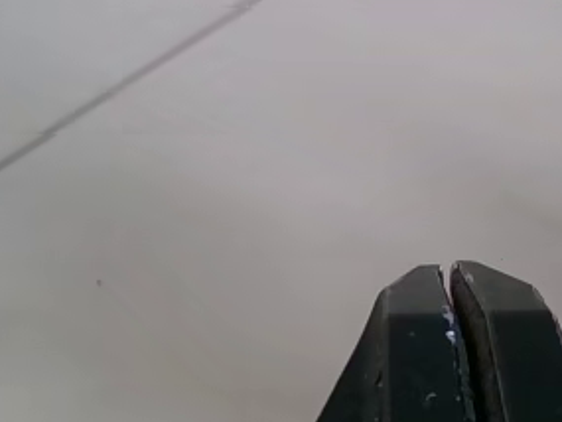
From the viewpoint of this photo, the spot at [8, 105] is 20.9 centimetres away.
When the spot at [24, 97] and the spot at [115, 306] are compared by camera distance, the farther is the spot at [24, 97].
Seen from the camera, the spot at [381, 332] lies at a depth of 7.5 centimetres.
